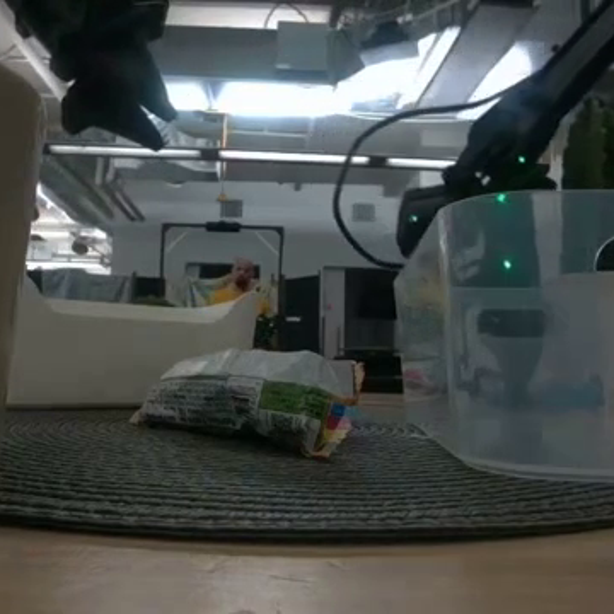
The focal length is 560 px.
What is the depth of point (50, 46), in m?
0.429
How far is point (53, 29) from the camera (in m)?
0.410
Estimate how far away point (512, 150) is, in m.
0.525
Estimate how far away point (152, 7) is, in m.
0.460
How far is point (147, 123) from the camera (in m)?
0.468
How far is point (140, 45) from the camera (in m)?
0.414
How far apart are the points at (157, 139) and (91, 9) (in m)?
0.104
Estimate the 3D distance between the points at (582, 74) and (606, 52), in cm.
2.5
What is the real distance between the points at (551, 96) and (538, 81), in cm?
2.1
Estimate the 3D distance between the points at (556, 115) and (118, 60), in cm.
39.9
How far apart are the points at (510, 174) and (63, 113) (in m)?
0.425
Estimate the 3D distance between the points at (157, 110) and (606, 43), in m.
0.402
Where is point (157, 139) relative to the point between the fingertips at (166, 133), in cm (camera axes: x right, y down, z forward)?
-1.1, -0.1, 1.8
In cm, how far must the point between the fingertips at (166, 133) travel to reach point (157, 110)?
2.9
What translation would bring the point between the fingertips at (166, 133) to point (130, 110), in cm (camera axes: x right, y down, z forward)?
-3.4, -2.7, 2.1
